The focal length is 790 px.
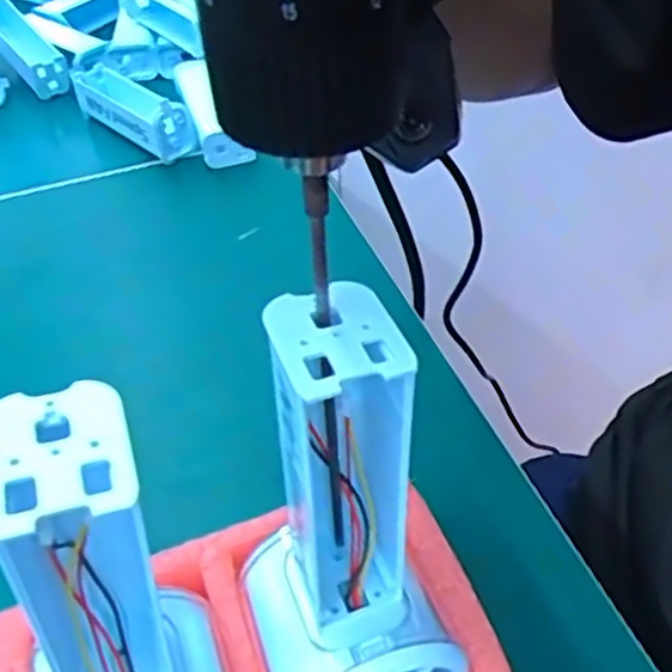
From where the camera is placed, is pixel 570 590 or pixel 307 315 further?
pixel 570 590

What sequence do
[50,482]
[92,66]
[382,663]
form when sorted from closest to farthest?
1. [50,482]
2. [382,663]
3. [92,66]

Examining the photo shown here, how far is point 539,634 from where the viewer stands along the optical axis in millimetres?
275

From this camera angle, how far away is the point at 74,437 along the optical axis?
150 mm

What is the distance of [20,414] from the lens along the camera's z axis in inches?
6.01

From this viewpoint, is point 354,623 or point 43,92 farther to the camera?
point 43,92

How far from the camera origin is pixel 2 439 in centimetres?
14.8

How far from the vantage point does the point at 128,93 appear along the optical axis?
0.52 meters

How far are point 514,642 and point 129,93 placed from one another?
0.41m

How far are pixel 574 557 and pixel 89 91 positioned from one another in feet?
1.45

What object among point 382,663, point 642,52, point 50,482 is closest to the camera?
point 50,482

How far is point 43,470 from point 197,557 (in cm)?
13.1

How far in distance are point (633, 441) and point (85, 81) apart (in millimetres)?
427

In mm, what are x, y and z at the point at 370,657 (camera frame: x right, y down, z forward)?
(9, 85, 211)

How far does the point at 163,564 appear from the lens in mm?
263

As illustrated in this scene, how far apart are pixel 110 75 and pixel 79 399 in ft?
1.49

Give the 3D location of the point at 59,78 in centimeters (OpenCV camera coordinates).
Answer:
(-20.8, -19.4, 60.2)

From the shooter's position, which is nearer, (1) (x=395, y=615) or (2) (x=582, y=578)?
(1) (x=395, y=615)

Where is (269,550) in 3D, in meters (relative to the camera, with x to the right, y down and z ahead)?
(-0.020, 0.066, 0.245)

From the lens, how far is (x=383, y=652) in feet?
0.69

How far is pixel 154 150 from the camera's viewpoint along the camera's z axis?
1.719 feet

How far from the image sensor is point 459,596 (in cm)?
24.8

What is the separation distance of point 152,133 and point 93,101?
65 mm
